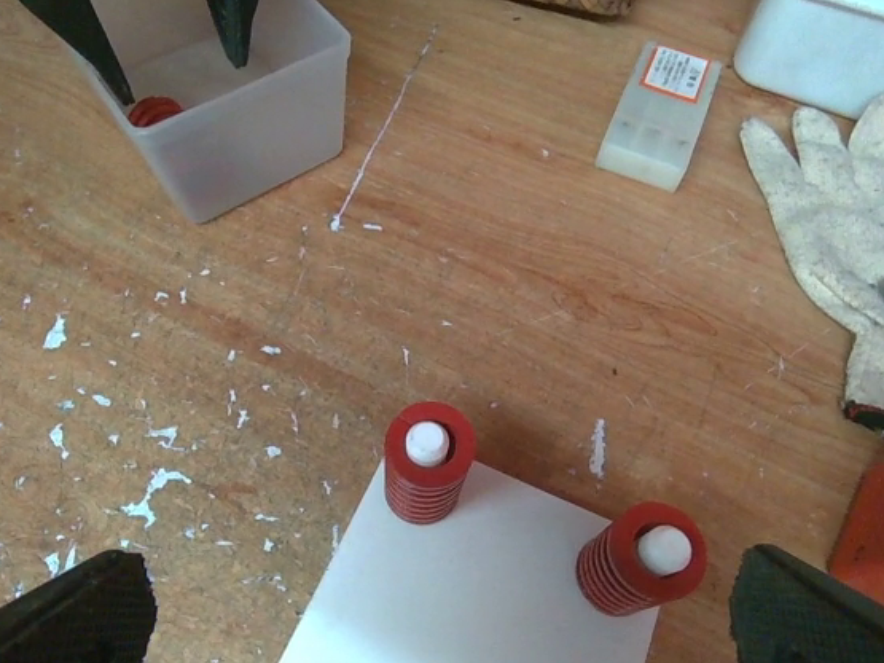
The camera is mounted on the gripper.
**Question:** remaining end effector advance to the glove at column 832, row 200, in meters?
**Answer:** Something like 0.278 m.

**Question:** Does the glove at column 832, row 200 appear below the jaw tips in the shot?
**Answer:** No.

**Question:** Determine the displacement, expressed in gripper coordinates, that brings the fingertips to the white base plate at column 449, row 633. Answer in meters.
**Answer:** Shift 0.003 m to the right, 0.115 m down and 0.085 m forward.

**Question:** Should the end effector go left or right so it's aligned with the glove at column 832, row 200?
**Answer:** Right, no doubt.

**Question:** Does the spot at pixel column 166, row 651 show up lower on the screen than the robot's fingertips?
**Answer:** Yes.

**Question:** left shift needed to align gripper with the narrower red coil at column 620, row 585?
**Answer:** no

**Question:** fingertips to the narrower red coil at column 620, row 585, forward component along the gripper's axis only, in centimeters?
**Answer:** 7.2 cm ahead.

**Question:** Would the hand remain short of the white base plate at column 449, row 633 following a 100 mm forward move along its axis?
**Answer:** no

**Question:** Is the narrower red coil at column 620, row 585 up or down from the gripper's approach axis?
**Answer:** It's down.

